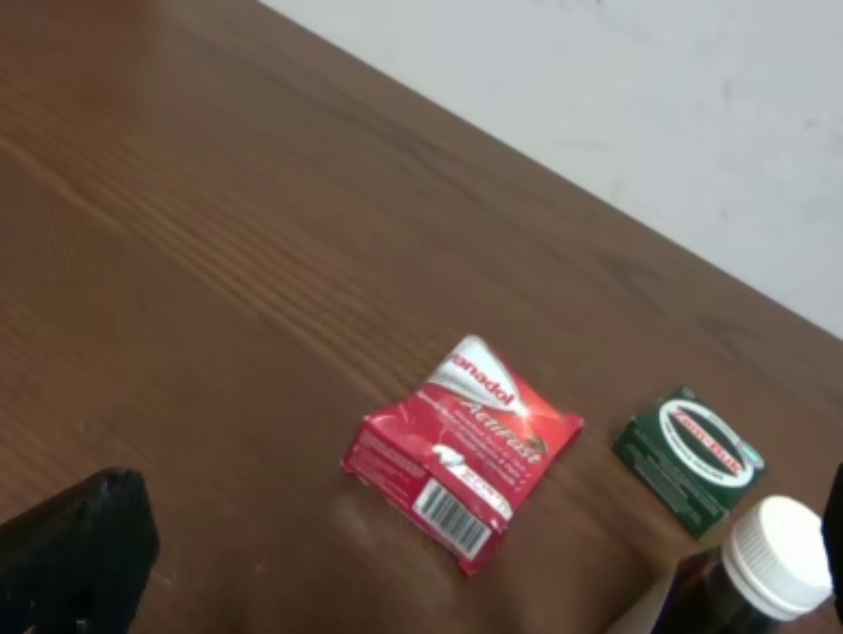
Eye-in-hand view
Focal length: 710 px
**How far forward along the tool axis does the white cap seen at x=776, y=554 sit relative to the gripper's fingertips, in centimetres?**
Still 7.3 cm.

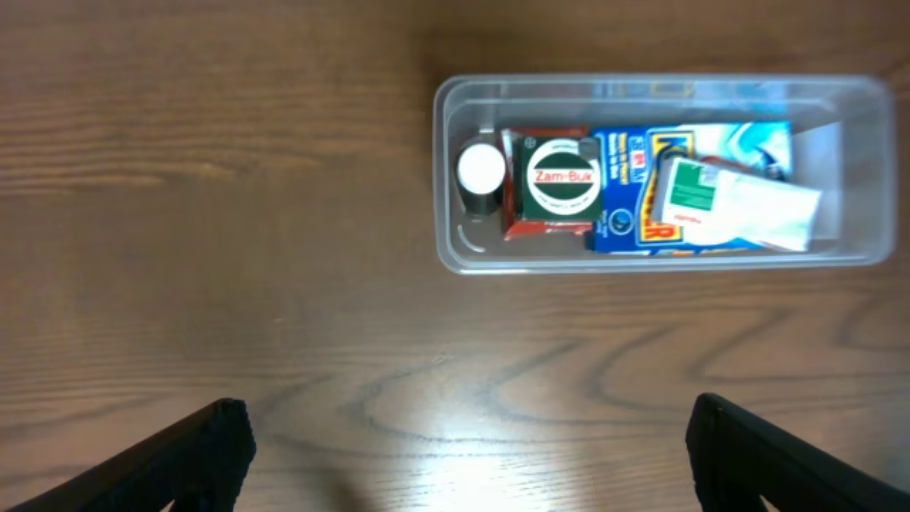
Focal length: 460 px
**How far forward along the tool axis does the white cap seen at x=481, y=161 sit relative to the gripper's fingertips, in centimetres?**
Still 21.3 cm.

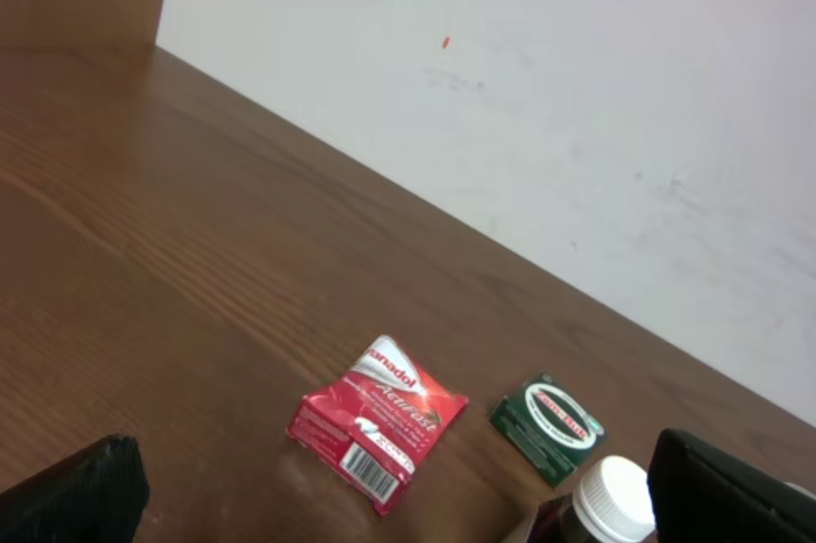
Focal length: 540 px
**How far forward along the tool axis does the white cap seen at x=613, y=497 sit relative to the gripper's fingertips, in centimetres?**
Still 7.3 cm.

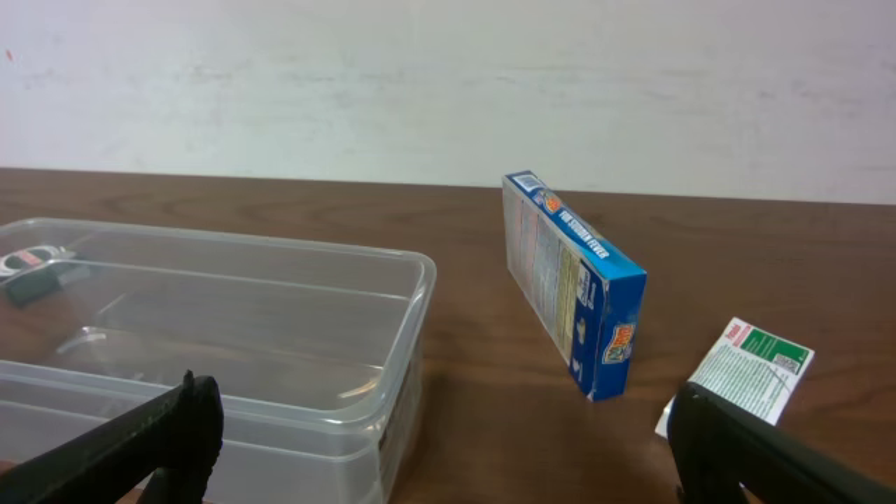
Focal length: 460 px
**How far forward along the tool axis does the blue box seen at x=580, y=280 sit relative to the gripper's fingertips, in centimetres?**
Still 17.7 cm.

